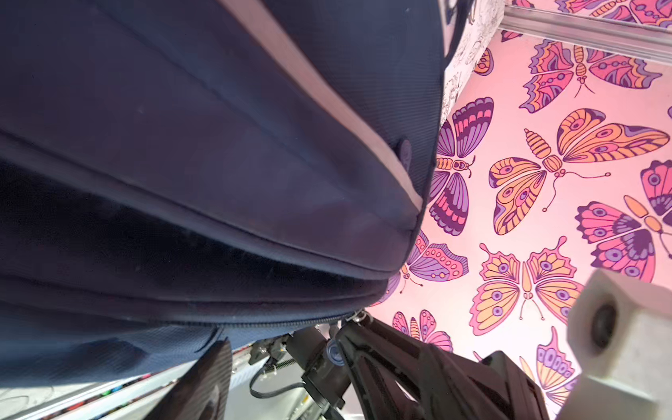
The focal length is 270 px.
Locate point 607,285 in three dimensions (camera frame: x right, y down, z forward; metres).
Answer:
(0.096, 0.025, 0.101)

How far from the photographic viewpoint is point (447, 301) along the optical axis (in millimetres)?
690

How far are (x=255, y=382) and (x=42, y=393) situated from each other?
1.207ft

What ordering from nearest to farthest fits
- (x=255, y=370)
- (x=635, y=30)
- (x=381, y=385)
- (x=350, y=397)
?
(x=381, y=385) → (x=350, y=397) → (x=255, y=370) → (x=635, y=30)

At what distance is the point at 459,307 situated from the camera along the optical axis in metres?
0.676

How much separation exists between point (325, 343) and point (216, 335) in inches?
16.61

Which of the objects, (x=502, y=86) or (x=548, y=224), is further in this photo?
(x=502, y=86)

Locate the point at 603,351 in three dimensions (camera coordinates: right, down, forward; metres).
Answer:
(0.087, 0.043, 0.094)

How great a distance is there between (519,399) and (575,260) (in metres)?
0.608

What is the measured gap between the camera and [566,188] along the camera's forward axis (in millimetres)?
603

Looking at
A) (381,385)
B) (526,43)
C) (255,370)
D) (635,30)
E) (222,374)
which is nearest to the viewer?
(222,374)

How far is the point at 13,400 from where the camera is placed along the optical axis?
180 millimetres

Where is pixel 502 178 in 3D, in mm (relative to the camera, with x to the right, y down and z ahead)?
(393, -71, 658)

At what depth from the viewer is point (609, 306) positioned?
3.83 inches

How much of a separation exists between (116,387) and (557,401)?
77.1 cm

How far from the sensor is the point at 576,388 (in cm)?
13.0

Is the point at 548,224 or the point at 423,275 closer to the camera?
the point at 548,224

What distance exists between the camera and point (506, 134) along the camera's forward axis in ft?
2.170

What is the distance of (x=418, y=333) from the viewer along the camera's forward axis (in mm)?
713

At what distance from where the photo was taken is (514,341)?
623mm

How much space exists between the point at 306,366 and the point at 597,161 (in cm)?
69.7

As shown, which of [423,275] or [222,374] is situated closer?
[222,374]

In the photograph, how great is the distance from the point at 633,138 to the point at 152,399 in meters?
0.906
